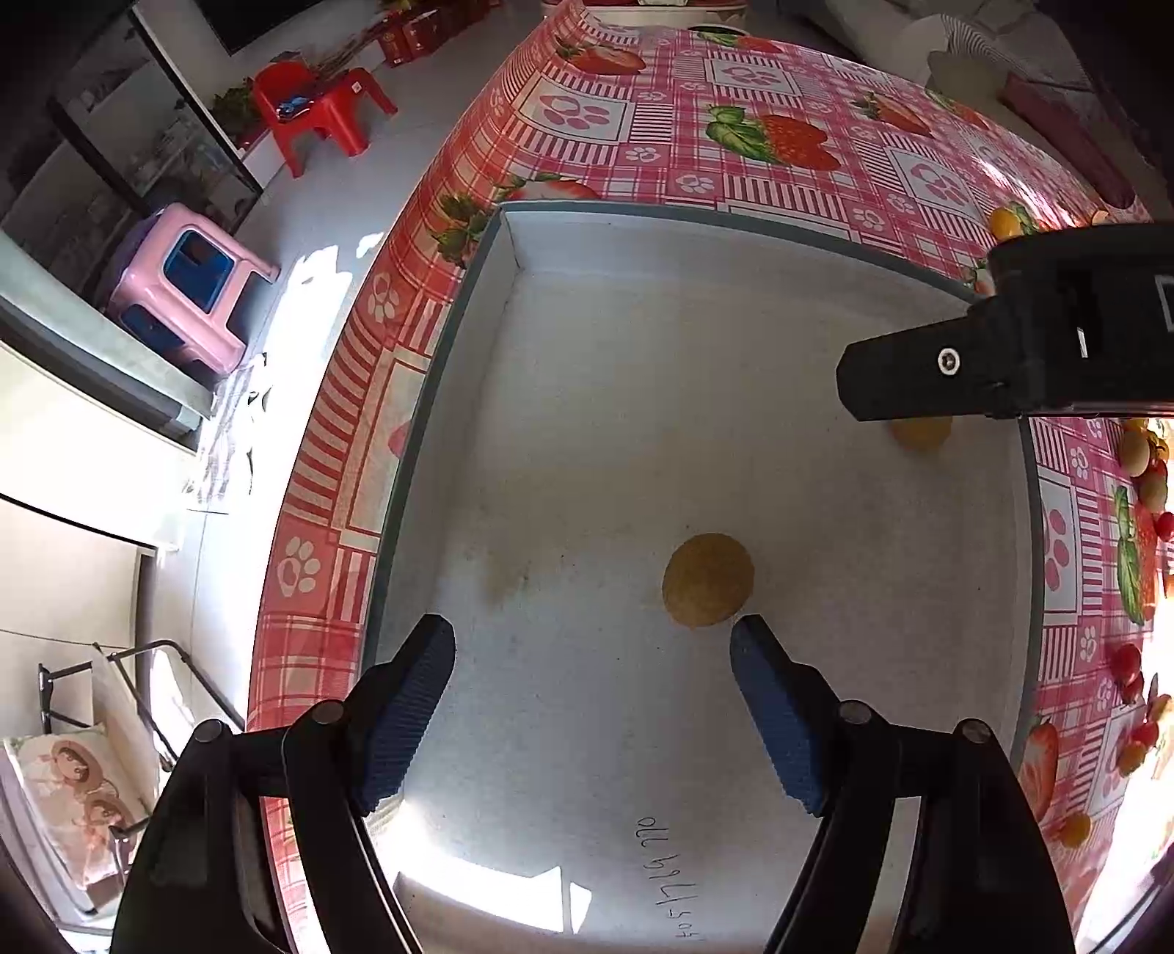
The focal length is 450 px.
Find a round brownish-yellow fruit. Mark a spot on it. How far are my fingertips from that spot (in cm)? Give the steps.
Where the fingertips would meet: at (590, 618), depth ≈ 13.1 cm
Round brownish-yellow fruit: at (706, 584), depth ≈ 11.3 cm
Forward = object depth − fingertip depth = 11.3 − 13.1 = -1.8 cm
Right of the fingertips ≈ 3.0 cm
Down from the fingertips ≈ -1.3 cm
Total distance = √(forward² + right² + down²) = √((-1.8)² + 3.0² + (-1.3)²) = 3.7 cm
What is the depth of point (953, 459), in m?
0.134
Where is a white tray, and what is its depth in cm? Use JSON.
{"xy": [629, 389], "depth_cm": 15.2}
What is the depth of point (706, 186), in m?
0.184
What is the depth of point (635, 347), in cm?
15.6
